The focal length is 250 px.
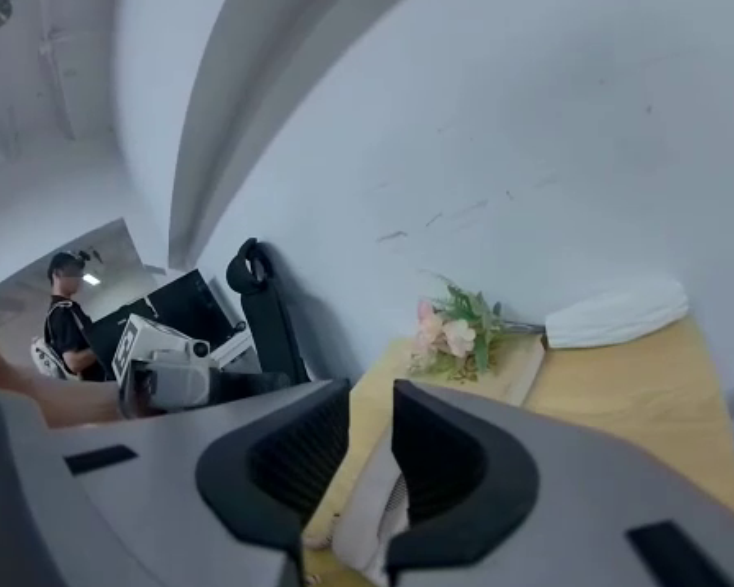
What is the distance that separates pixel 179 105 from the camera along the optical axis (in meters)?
0.460

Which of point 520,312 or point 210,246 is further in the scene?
point 210,246

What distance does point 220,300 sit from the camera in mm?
1736

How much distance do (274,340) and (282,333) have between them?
0.116 meters

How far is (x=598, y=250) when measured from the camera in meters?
0.275

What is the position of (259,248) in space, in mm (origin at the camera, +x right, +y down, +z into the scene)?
(-422, -170, 917)

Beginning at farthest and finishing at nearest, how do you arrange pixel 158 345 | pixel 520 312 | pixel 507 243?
pixel 520 312, pixel 507 243, pixel 158 345

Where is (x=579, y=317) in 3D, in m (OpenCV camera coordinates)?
(0.297, 0.042, 0.284)

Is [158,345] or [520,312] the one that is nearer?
[158,345]

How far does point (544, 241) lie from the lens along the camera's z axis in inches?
12.71

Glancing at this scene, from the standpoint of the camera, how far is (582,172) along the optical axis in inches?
9.46

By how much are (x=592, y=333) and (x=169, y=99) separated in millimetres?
1120

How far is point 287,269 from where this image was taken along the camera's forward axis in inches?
33.87

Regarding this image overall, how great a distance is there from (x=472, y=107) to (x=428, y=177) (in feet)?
0.443

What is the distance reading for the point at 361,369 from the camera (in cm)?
90.8

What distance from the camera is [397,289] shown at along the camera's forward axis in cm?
57.5

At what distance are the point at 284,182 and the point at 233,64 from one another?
32.8 centimetres
